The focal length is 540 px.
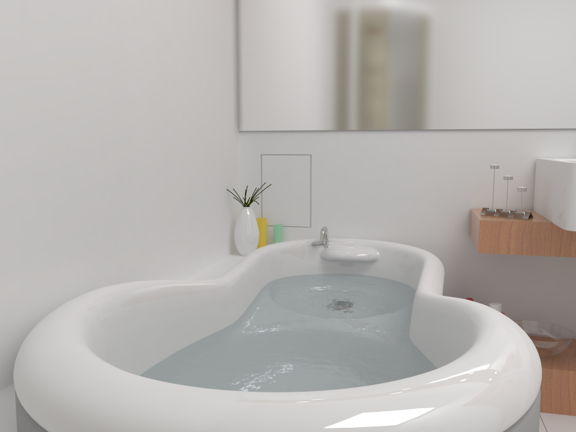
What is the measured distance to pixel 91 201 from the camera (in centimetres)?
139

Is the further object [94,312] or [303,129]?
[303,129]

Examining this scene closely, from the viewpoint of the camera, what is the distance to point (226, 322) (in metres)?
1.64

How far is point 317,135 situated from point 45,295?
148 centimetres

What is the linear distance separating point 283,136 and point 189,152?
0.61m

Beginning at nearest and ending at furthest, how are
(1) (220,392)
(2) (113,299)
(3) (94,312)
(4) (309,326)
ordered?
(1) (220,392), (3) (94,312), (2) (113,299), (4) (309,326)

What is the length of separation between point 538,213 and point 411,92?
2.33 ft

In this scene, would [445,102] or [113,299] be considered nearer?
[113,299]

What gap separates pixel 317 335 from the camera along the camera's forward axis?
157 cm

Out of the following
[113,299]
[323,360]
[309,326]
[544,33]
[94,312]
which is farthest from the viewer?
[544,33]

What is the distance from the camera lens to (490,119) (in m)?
2.24

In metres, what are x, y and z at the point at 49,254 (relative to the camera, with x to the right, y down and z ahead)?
(-0.54, 0.09, 1.23)

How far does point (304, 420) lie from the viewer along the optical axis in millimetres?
674

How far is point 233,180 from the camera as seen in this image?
2.45 metres

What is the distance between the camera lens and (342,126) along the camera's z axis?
7.82ft

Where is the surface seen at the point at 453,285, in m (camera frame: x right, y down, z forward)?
(0.72, 0.30, 2.37)

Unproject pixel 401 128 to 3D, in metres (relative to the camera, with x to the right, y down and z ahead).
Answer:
(0.49, -0.38, 2.33)

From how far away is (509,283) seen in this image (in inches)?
91.1

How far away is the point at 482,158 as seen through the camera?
7.46ft

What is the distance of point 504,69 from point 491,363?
1693 mm

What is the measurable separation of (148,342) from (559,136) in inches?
70.6

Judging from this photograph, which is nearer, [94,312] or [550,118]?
[94,312]

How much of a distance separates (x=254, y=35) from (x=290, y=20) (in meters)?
0.18
